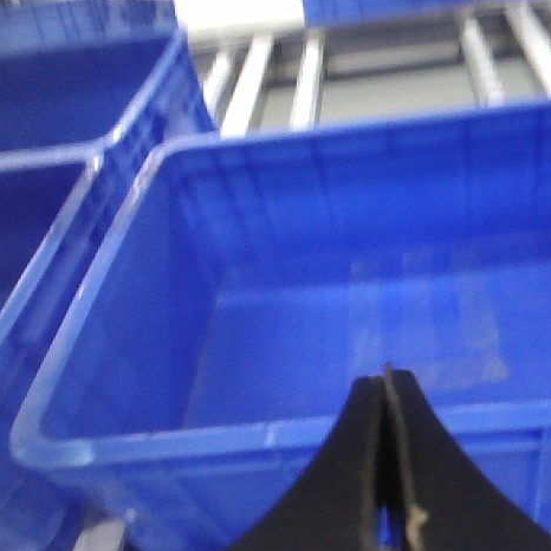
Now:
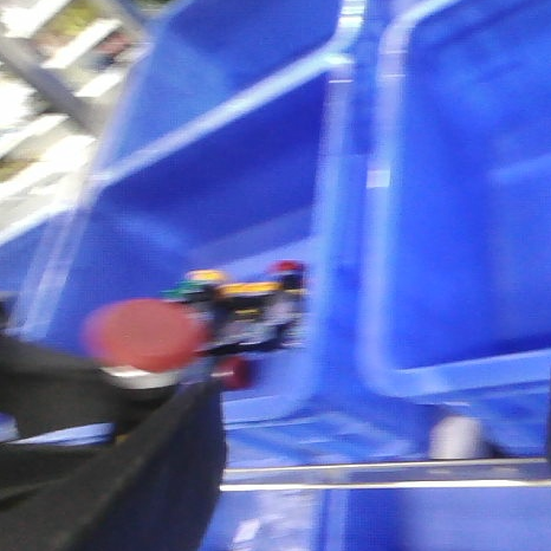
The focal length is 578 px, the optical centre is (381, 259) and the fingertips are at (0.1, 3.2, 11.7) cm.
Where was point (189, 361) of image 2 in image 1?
out of view
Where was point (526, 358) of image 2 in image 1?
[184, 438]
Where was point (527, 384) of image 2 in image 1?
[175, 464]
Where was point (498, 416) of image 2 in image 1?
[146, 509]
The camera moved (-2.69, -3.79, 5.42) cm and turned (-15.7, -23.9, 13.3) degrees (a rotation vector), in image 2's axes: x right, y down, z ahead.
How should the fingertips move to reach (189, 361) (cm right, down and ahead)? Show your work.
Match in image 1: out of view, so can't triangulate
Depth ≈ 21.4 cm
Right of the camera = (x - centre x) * depth / focal length = (189 - 381) * 21.4 / 578 = -7.1 cm
Down from the camera = (y - centre y) * depth / focal length = (361 - 259) * 21.4 / 578 = 3.8 cm
From the fingertips = (right, down, depth) - fingertips = (-7.1, 3.8, 21.4) - (0.1, 3.2, 11.7) = (-7.2, 0.6, 9.7) cm
If I closed now, would that point be between the fingertips? no
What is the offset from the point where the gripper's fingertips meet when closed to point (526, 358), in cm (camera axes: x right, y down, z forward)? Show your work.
Match in image 1: (184, 438)
Lens distortion: small
With the camera's turn undone = (184, 438) rotated by (15.7, 23.9, -13.3) degrees = (459, 280)
Shift in y = 280 - 358 = -78 px
Pixels from centre = 280 - 259 = 21 px
Depth = (focal length * move down - pixels from centre * move ahead) / shift = (578 * (-3.79) - 21 * 5.42) / (-78) = (-2190.62 - 113.82) / (-78) = -2304.44 / (-78) = 29.5 cm
Right of the camera = (x - centre x) * depth / focal length = (526 - 381) * 29.5 / 578 = 7.4 cm
Down from the camera = (y - centre y) * depth / focal length = (358 - 259) * 29.5 / 578 = 5.1 cm
From the fingertips = (right, down, depth) - fingertips = (7.4, 5.1, 29.5) - (0.1, 3.2, 11.7) = (7.3, 1.9, 17.8) cm
If I closed now, would that point be between the fingertips? no
